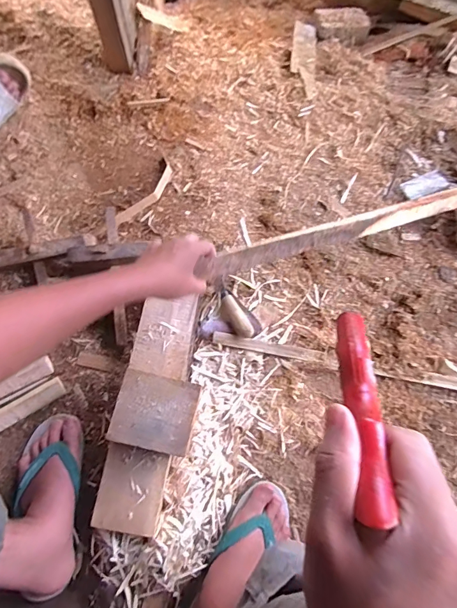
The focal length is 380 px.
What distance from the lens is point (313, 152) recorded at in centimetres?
82.5

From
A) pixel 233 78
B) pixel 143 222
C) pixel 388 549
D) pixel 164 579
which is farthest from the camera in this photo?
pixel 233 78

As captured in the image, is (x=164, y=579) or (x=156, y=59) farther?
(x=156, y=59)

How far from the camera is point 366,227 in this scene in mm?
628

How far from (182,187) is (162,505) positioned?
589 millimetres

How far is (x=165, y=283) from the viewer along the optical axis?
0.472 meters

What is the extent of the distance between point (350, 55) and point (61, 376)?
0.939m

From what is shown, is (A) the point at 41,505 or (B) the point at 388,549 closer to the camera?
(B) the point at 388,549

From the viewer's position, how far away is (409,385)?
2.240ft

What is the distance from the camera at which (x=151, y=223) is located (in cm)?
77.0

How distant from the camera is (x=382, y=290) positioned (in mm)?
732

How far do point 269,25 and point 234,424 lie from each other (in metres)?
0.953

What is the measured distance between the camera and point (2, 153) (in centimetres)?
82.0

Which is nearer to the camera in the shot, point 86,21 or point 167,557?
point 167,557

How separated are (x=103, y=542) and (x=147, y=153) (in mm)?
732

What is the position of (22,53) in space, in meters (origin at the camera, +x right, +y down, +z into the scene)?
(-0.472, -0.576, 0.881)

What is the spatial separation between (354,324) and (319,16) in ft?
3.218

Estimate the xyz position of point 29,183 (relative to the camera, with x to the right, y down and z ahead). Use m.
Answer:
(-0.413, -0.251, 0.798)

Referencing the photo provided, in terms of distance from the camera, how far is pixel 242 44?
890 mm

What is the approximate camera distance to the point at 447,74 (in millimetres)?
890

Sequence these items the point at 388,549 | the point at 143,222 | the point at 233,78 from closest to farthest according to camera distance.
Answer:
the point at 388,549, the point at 143,222, the point at 233,78

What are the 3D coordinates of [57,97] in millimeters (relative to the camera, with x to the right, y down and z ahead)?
(-385, -463, 862)

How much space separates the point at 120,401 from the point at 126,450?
0.305ft
